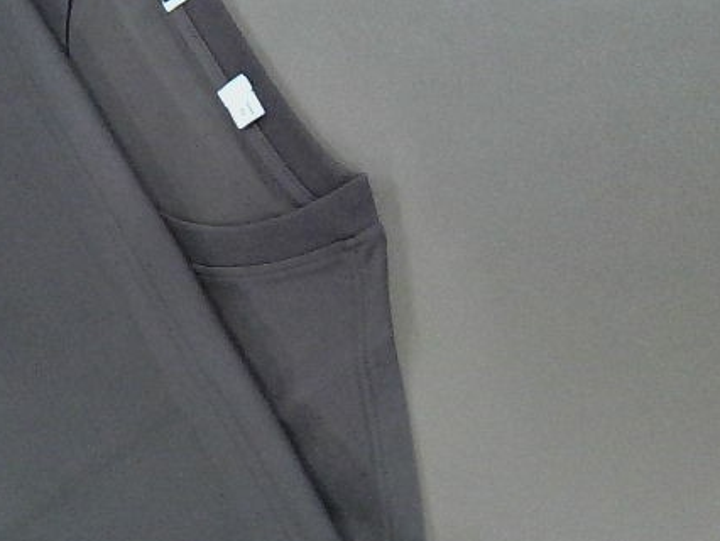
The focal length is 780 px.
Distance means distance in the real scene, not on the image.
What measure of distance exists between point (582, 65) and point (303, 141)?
4.06 inches

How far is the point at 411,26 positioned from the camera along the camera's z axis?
28.3cm

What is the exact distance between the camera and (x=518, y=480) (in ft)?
0.929

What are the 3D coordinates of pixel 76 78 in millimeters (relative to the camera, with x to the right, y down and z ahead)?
(-122, -83, 328)

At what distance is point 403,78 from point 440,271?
0.072 meters

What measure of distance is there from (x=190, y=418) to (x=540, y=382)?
0.463ft

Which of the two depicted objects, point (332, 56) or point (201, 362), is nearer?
point (332, 56)

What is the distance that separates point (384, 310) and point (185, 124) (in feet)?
0.363

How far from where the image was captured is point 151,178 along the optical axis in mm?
320

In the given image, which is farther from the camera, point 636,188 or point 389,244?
point 389,244

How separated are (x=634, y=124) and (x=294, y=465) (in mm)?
176

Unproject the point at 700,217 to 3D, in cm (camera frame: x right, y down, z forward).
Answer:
(10.9, -1.7, 25.8)

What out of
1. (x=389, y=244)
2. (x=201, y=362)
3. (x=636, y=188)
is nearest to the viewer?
(x=636, y=188)

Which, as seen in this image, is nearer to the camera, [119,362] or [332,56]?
[332,56]

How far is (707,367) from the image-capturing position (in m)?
0.261

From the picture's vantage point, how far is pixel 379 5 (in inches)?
11.25

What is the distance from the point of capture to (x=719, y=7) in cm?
25.2

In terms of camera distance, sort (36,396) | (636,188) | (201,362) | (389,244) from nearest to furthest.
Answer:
1. (636,188)
2. (389,244)
3. (201,362)
4. (36,396)

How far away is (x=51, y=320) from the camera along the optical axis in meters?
0.341

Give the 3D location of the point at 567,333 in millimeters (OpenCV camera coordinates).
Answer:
(71, 22, 274)

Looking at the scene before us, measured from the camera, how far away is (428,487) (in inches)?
11.56

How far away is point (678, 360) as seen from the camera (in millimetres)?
264

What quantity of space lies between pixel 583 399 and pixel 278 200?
0.434 ft
